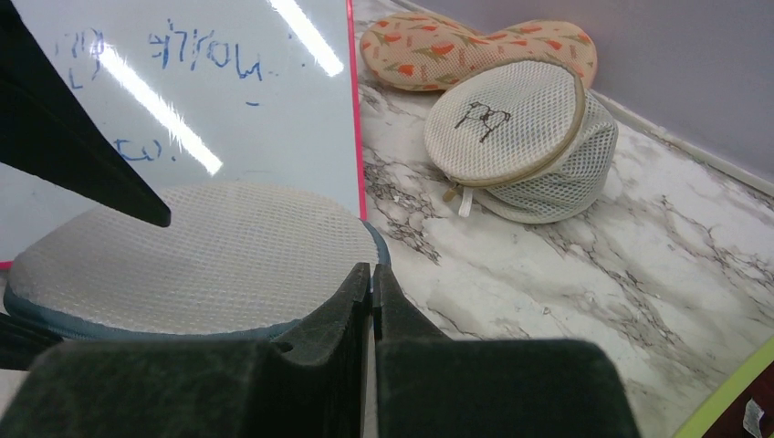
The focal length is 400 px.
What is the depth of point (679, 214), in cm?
40.6
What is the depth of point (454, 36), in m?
0.502
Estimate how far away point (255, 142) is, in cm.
37.1
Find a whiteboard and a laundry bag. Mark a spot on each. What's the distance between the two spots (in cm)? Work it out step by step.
Whiteboard: pixel (211, 82), depth ~ 37.7 cm
Laundry bag: pixel (522, 132), depth ~ 35.4 cm
Gap in the image plane ~ 29.5 cm
Depth gap = 37.7 - 35.4 = 2.3 cm
Total distance = sqrt(gap in the image plane**2 + depth gap**2) = sqrt(29.5**2 + 2.3**2) = 29.6 cm
